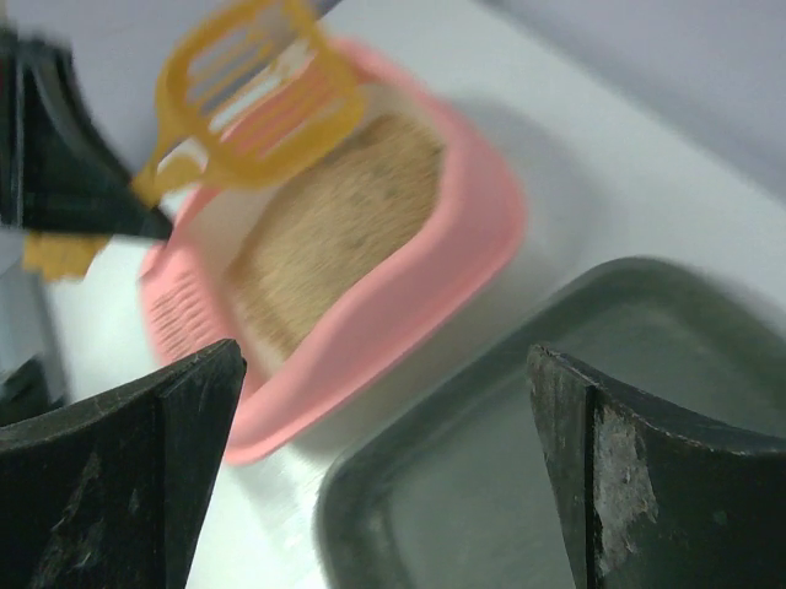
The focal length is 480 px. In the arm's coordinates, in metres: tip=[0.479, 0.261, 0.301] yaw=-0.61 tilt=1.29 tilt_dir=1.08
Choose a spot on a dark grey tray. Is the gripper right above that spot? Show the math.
Dark grey tray: pixel (440, 503)
Where the gripper would land: (523, 432)
Gap right in the image: about -0.074 m
Gap up in the image: about -0.055 m
Image right, in the arm's axes = (cos(yaw), sin(yaw)) = (cos(-0.61), sin(-0.61)) = (0.820, -0.573)
Image up, in the arm's axes = (-sin(yaw), cos(yaw)) = (0.573, 0.820)
Move = gap right * image right + gap up * image up = -0.074 * (0.820, -0.573) + (-0.055) * (0.573, 0.820) = (-0.092, -0.003) m
Target = tip + move = (0.479, 0.261) + (-0.092, -0.003) = (0.387, 0.258) m
Distance to move = sqrt((-0.092)^2 + (-0.003)^2) = 0.092 m
Lined up (within 0.02 m)? 0.092 >= 0.02, so no
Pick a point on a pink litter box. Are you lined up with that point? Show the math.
Pink litter box: pixel (394, 307)
Where the gripper would land: (523, 432)
Gap right in the image: about -0.070 m
Gap up in the image: about 0.081 m
Image right, in the arm's axes = (cos(yaw), sin(yaw)) = (cos(-0.61), sin(-0.61)) = (0.820, -0.573)
Image up, in the arm's axes = (-sin(yaw), cos(yaw)) = (0.573, 0.820)
Move = gap right * image right + gap up * image up = -0.070 * (0.820, -0.573) + 0.081 * (0.573, 0.820) = (-0.011, 0.107) m
Target = tip + move = (0.479, 0.261) + (-0.011, 0.107) = (0.468, 0.368) m
Distance to move = sqrt((-0.011)^2 + 0.107^2) = 0.108 m
Lined up (within 0.02 m)? 0.108 >= 0.02, so no
